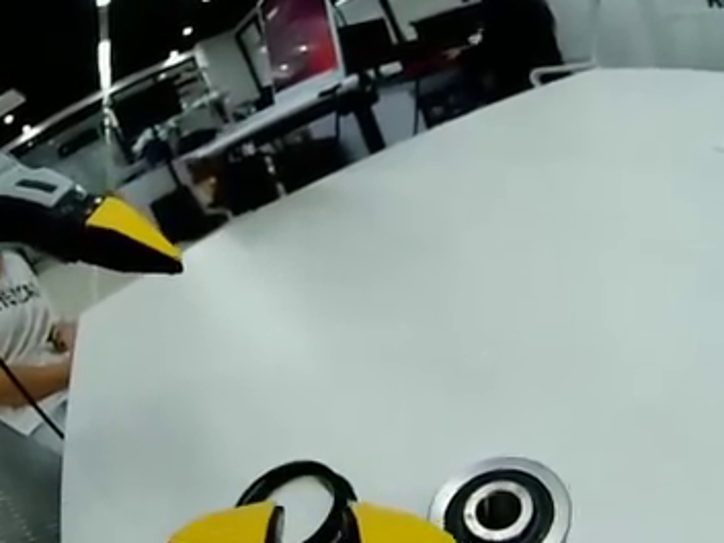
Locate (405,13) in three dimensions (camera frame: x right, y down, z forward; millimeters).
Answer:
(430, -2230, 3271)

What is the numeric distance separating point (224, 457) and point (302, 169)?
236.7cm

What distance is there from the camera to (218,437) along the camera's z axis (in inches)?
7.46

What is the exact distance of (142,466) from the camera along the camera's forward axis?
7.15 inches

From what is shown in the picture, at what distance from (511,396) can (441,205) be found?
8.97 inches

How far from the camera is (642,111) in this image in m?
0.47

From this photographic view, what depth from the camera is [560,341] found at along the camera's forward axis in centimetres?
17.9

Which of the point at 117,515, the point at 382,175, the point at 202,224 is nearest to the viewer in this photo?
the point at 117,515

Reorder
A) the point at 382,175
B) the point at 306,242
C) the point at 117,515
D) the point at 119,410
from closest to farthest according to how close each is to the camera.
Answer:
1. the point at 117,515
2. the point at 119,410
3. the point at 306,242
4. the point at 382,175

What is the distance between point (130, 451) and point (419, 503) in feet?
0.52

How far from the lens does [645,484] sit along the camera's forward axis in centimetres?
10.6

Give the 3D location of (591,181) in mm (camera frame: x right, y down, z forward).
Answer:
(192, -75, 319)

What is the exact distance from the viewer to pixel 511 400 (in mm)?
160

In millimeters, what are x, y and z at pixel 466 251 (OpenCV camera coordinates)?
(69, -14, 281)

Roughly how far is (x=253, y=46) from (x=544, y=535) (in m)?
5.25

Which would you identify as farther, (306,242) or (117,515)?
(306,242)

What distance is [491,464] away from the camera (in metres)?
0.12

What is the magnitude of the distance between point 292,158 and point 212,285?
226.0 centimetres

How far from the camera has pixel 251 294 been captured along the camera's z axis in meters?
0.33

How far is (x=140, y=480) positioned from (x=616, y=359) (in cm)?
22.4

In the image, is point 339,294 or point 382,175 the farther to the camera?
point 382,175

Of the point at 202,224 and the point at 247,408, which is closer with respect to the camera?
the point at 247,408

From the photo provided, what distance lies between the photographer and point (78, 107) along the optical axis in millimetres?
3759
